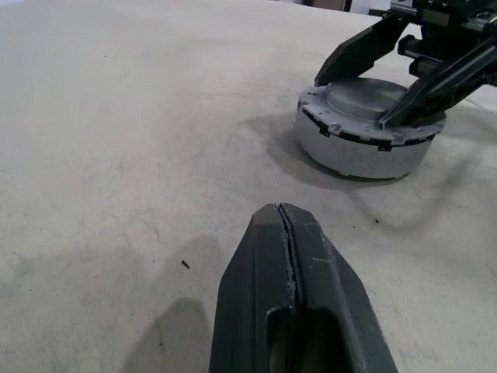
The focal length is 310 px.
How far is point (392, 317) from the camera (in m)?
0.116
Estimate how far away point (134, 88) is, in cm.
25.8
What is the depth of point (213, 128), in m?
0.215
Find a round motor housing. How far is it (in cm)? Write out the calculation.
Pixel: (340, 132)
Opposite edges: (296, 120), (435, 135)
Size in pixels = √((435 − 296)² + (135 − 120)²) = 140 px
True size ≈ 7.8 cm
Distance from the camera = focal length × true size ÷ size in pixels = 310 × 7.8 ÷ 140 = 17.3 cm
